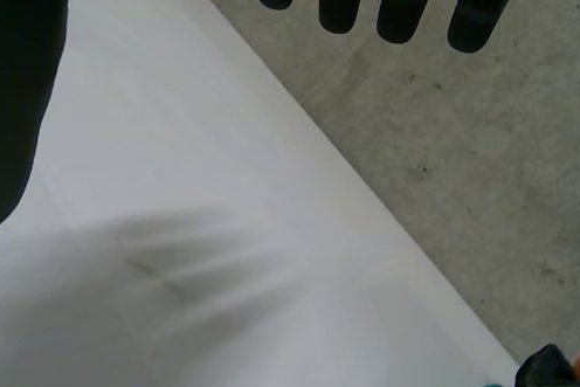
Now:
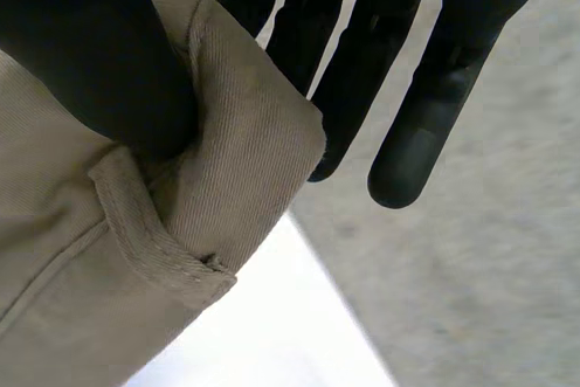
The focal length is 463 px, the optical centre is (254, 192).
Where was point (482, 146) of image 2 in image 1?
[572, 52]
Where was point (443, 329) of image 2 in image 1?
[551, 268]
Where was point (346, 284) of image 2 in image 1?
[426, 235]
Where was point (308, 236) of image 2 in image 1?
[374, 188]
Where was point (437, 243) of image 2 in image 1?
[531, 170]
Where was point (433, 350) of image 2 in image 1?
[541, 295]
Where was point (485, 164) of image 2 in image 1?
[578, 71]
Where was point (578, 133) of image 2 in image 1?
out of view
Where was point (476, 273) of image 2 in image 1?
out of view
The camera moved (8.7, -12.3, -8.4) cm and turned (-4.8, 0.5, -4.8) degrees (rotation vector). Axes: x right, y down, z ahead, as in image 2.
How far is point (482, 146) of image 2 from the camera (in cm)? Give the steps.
Same point in image 1: (572, 52)
Lens distortion: small
Without the rotation = (572, 52) rotated by (4.8, -0.5, 4.8) degrees = (587, 37)
Shift in y = 37 − 146 = -109 px
Pixels from centre = 37 − 192 = -155 px
Depth = (focal length × move down − pixels from centre × move ahead) / shift = (463 × (-12.3) − (-155) × (-8.4)) / (-109) = (-5694.9 − 1302) / (-109) = -6996.9 / (-109) = 64.2 cm
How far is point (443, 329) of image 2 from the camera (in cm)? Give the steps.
Same point in image 1: (551, 268)
Lens distortion: small
Without the rotation = (551, 268) rotated by (4.8, -0.5, 4.8) degrees = (536, 252)
Shift in x = 536 − 443 = 93 px
Pixels from centre = 536 − 254 = 282 px
Depth = (focal length × move right − pixels from centre × move ahead) / shift = (463 × 8.7 − 282 × (-8.4)) / 93 = (4028.1 − (-2368.8)) / 93 = 6396.9 / 93 = 68.8 cm
